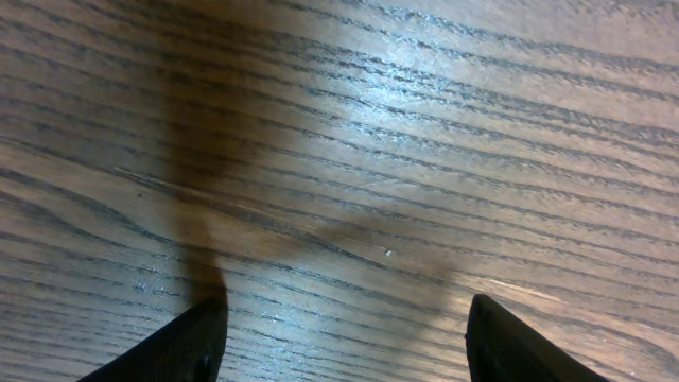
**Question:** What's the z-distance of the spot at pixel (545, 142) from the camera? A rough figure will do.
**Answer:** The depth is 10 centimetres.

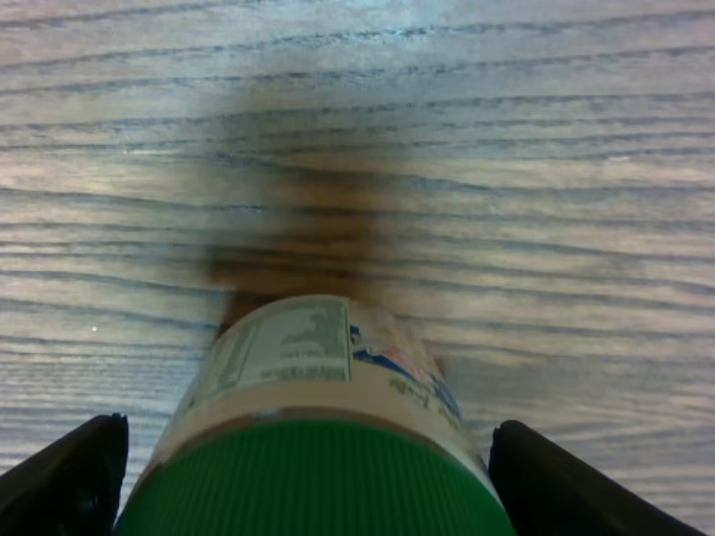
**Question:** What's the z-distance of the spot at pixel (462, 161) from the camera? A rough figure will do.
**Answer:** The depth is 12 centimetres.

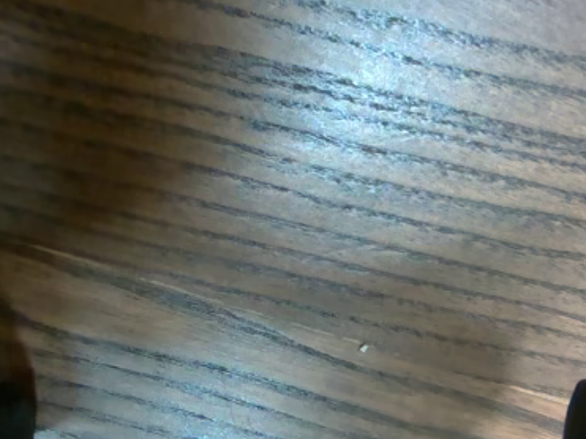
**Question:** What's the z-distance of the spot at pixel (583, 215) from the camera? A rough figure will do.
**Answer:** The depth is 11 centimetres.

